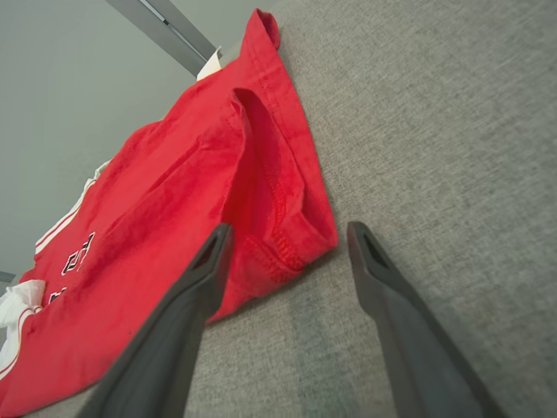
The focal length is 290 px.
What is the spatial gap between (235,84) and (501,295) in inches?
7.18

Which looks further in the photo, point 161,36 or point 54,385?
point 161,36

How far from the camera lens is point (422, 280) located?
91 mm

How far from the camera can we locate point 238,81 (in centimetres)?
19.2

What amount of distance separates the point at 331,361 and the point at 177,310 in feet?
0.19

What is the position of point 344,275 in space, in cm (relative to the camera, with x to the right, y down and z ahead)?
(2.5, 2.5, 10.6)

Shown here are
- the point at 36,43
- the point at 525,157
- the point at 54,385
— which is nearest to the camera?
the point at 525,157

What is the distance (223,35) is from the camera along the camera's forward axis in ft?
1.74

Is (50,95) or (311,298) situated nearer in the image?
(311,298)

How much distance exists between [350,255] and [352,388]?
42 mm

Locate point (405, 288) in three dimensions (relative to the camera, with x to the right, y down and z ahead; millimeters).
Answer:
(33, 21, 74)

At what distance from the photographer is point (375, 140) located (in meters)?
0.12

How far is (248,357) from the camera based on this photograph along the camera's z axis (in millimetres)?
118

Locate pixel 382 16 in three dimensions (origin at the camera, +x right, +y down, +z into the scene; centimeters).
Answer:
(5.7, -10.4, 15.2)

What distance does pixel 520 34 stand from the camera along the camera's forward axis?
10.3 cm

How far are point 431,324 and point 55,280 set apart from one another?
34.2cm

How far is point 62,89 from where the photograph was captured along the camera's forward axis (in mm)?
529

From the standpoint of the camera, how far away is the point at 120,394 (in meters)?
0.06

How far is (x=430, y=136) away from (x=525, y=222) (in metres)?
0.04

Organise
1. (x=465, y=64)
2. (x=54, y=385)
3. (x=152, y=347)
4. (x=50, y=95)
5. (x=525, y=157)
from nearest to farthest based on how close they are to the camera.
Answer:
(x=152, y=347), (x=525, y=157), (x=465, y=64), (x=54, y=385), (x=50, y=95)

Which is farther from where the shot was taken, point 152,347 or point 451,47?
point 451,47

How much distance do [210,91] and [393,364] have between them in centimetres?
21.8

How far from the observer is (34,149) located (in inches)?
23.55
